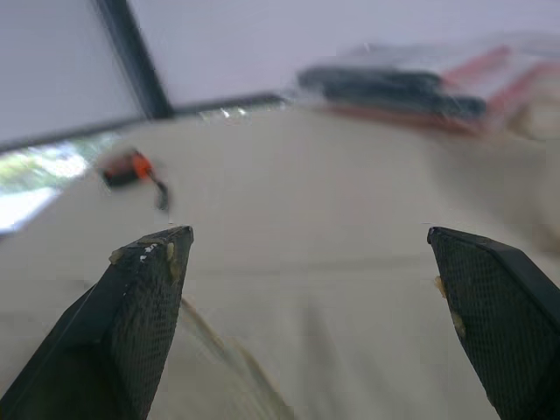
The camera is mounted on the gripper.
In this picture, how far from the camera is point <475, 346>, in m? about 0.078 meters
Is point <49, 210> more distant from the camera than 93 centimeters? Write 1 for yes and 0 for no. 0
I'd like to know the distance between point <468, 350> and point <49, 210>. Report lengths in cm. about 46.2 centimeters
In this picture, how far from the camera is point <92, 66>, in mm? about 781 millimeters
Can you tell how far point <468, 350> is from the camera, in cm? about 8.0 centimeters
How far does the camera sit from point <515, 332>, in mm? about 65 millimeters
